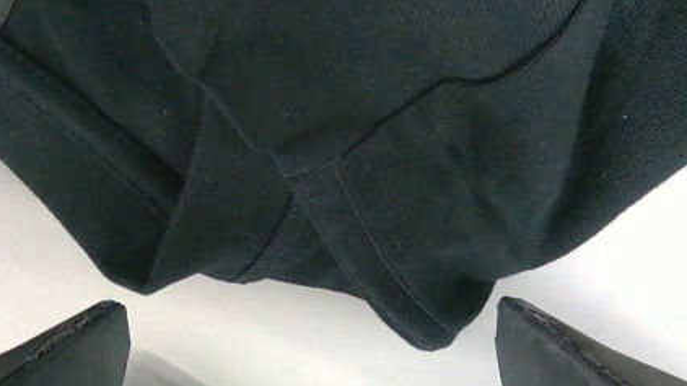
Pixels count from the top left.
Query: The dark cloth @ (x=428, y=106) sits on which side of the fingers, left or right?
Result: Right
